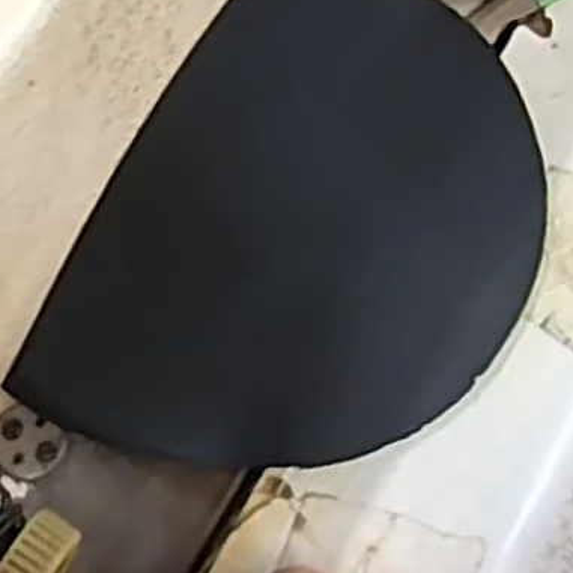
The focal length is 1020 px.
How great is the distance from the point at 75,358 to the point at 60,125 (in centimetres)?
19.7

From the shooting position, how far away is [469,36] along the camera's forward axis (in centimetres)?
38.6

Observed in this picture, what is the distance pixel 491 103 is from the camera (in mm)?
377

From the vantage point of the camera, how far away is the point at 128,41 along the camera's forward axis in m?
0.17

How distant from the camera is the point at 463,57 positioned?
0.38m

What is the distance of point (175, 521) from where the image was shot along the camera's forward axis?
34.8cm

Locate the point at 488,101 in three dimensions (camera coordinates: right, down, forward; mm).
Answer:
(75, -69, 377)

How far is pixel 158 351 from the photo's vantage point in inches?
14.01

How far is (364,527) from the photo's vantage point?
0.35 m

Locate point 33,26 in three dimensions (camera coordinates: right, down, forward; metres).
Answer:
(-0.038, -0.039, 0.152)

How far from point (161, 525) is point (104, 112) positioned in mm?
204

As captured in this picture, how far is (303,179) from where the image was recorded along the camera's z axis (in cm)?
37.0

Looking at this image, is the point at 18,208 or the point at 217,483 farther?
the point at 217,483

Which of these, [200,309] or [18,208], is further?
[200,309]

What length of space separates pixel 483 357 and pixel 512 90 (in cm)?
10.1

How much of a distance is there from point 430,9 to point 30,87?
0.26 meters

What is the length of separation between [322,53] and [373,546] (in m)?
0.18

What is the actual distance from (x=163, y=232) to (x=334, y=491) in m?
0.11

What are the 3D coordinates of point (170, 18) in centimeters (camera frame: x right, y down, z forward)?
(-2.1, -4.8, 17.9)

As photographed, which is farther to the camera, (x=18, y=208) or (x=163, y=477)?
(x=163, y=477)

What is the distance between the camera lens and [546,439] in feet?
1.17
